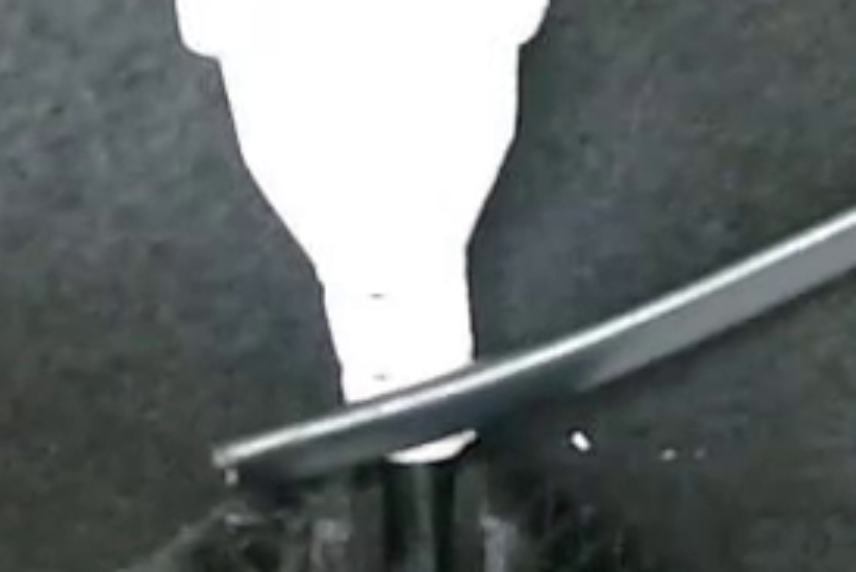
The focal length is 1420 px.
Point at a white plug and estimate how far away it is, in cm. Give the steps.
Pixel: (370, 54)
Edges: (178, 20), (518, 88)
Apparent size = sqrt((518 - 178)**2 + (88 - 20)**2) = 347 px
Real size ~ 2.5 cm
Distance = focal length * real size / apparent size = 1420 * 2.5 / 347 = 10.2 cm
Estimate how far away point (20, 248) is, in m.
0.113
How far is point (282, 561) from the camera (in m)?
0.113
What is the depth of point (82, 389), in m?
0.118
